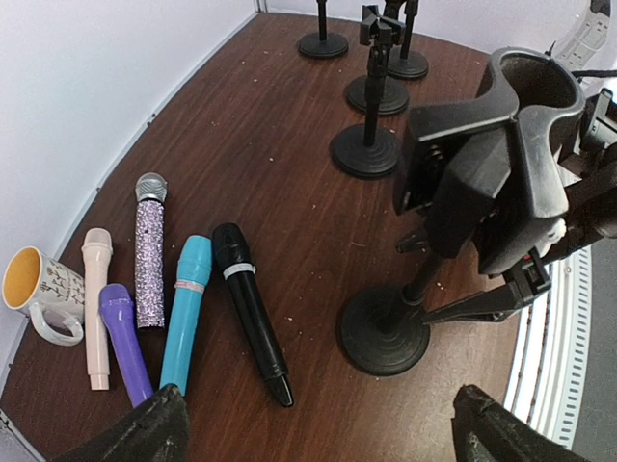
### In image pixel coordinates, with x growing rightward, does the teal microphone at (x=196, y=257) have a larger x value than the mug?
yes

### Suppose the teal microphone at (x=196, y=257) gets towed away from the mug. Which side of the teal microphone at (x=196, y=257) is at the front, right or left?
right

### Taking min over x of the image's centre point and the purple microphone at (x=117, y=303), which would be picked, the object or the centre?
the object

